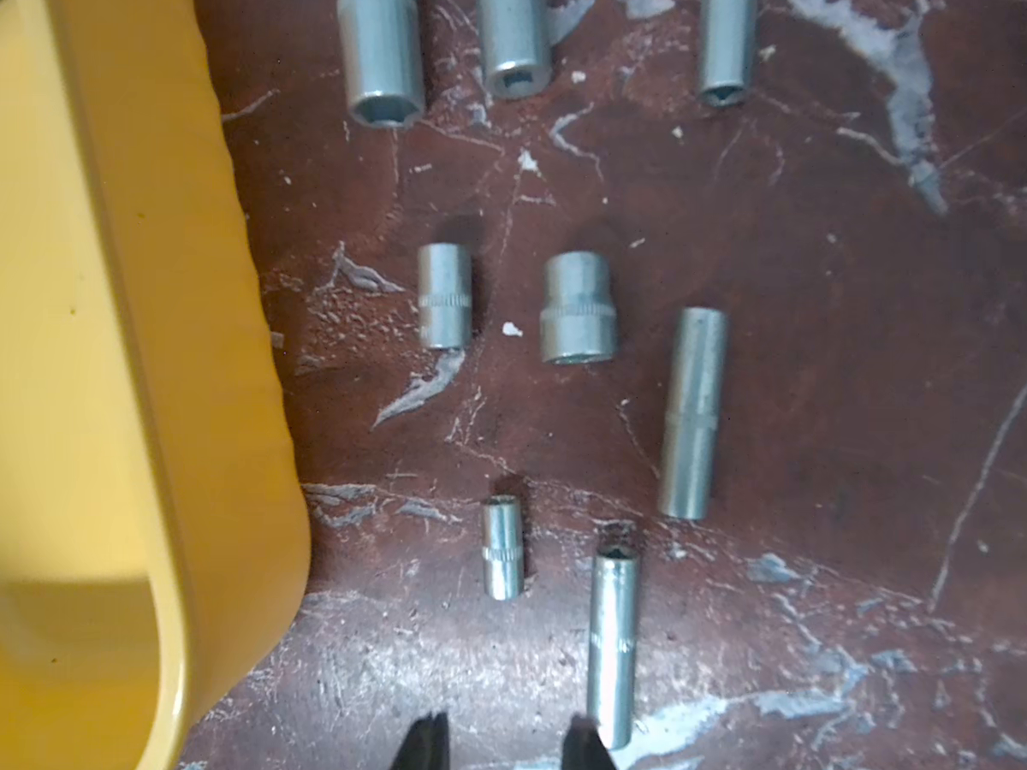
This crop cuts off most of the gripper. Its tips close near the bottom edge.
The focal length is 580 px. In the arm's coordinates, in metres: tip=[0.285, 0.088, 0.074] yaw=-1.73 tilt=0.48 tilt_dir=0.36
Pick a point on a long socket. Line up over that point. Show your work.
Long socket: pixel (613, 642)
Going straight down, the gripper lands at: (562, 605)
Error right in the picture ≈ 0.015 m
Error up in the picture ≈ -0.004 m
Picture right, in the arm's axes = (cos(yaw), sin(yaw)) = (cos(-1.73), sin(-1.73)) = (-0.159, -0.987)
Picture up, in the arm's axes = (-sin(yaw), cos(yaw)) = (0.987, -0.159)
Move = error right × picture right + error up × picture up = 0.015 × (-0.159, -0.987) + (-0.004) × (0.987, -0.159) = (-0.006, -0.014) m
New position = tip + move = (0.285, 0.088) + (-0.006, -0.014) = (0.279, 0.074) m
Length of the move = √((-0.006)² + (-0.014)²) = 0.015 m
Lined up before the move (within 0.02 m)? 0.015 < 0.02, so yes
